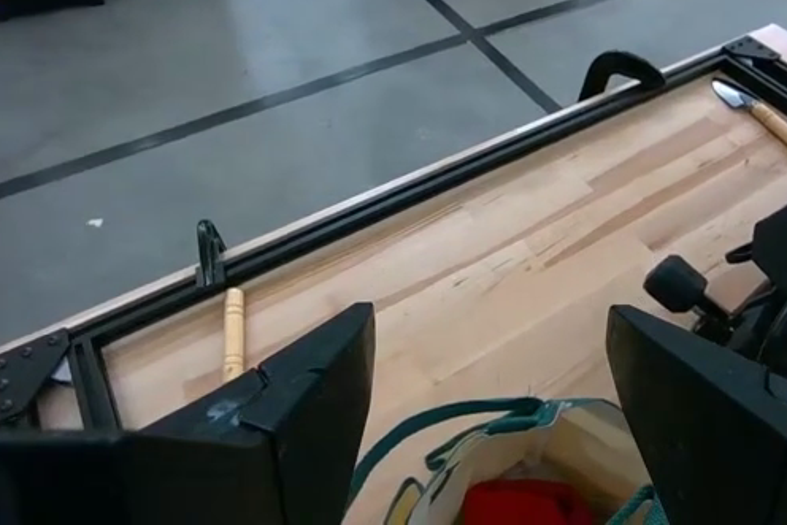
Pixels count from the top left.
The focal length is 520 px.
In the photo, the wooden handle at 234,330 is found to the left of the gripper.
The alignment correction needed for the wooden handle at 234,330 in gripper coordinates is 19.7 cm to the left and 17.4 cm down.
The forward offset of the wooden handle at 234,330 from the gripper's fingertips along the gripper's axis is 30.6 cm.
